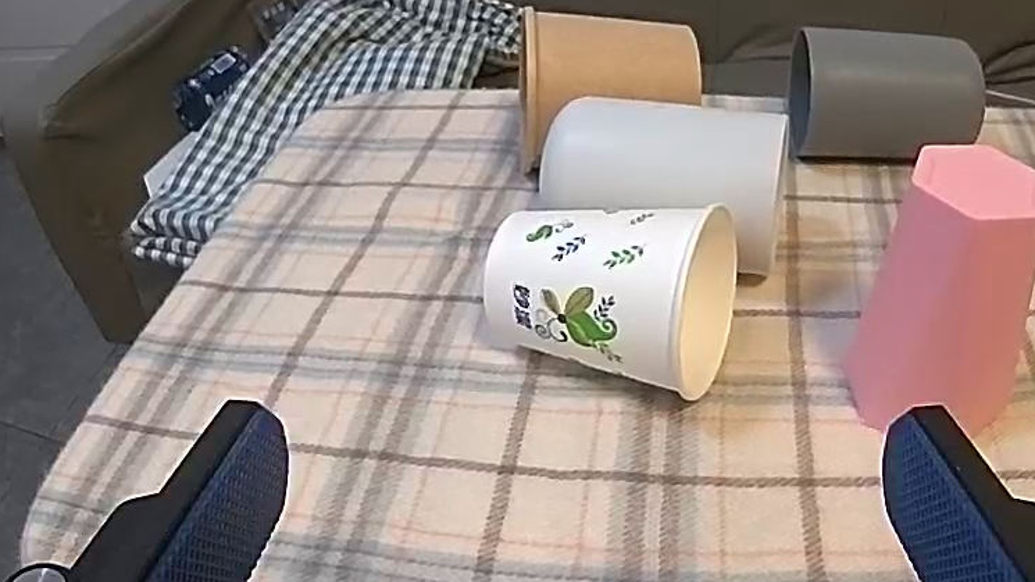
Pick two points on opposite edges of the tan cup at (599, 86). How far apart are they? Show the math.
Real size ≈ 8.9 cm
Edges: (523, 89), (702, 84)
Size in pixels = √((702 - 523)² + (89 - 84)²) = 179 px
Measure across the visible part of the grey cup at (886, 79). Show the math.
Real size ≈ 7.0 cm
Edges: (882, 161), (889, 32)
Size in pixels = √((889 - 882)² + (161 - 32)²) = 129 px
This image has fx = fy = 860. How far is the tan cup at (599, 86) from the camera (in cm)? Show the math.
Distance from the camera = focal length × real size / size in pixels = 860 × 8.9 / 179 = 42.8 cm
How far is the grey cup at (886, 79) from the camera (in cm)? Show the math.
Distance from the camera = focal length × real size / size in pixels = 860 × 7.0 / 129 = 46.7 cm
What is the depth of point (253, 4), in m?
1.089
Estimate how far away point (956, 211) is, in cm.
25.1
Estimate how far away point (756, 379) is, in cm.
32.3
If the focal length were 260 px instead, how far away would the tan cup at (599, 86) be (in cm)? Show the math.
Distance from the camera = focal length × real size / size in pixels = 260 × 8.9 / 179 = 12.9 cm
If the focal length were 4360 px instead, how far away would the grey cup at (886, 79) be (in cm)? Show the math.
Distance from the camera = focal length × real size / size in pixels = 4360 × 7.0 / 129 = 236.6 cm
